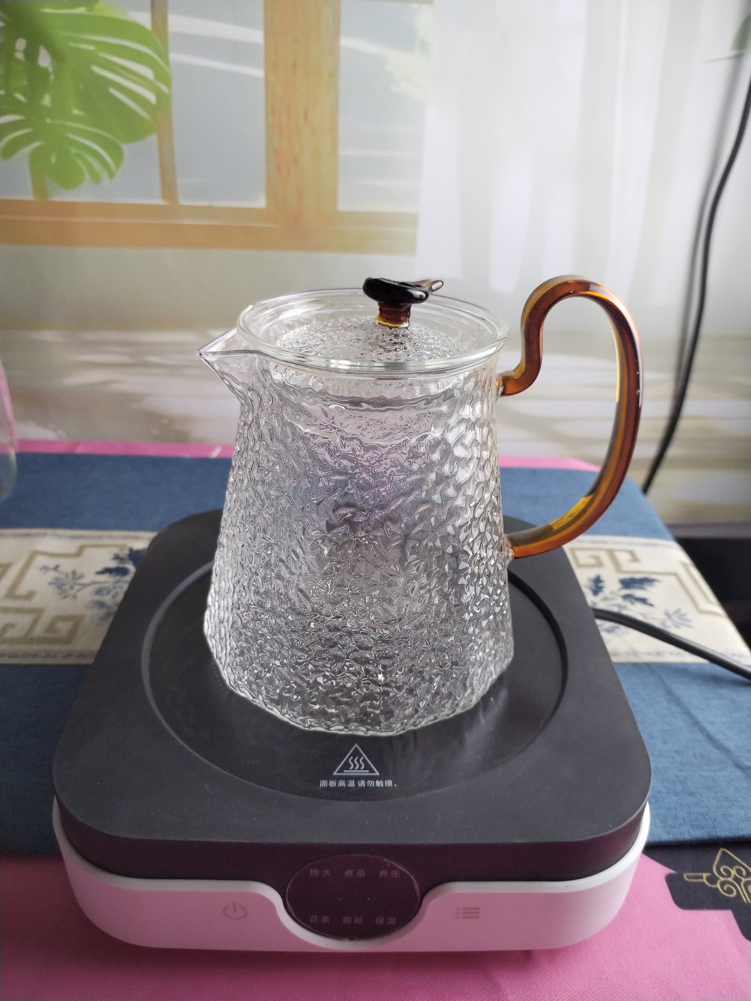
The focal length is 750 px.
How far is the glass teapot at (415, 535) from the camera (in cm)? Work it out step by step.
Opposite edges: (421, 282), (421, 728)
True size ~ 16.5 cm
Size in the image = 728 - 282 = 446 px
Distance from the camera = focal length * true size / size in the image = 750 * 16.5 / 446 = 27.7 cm
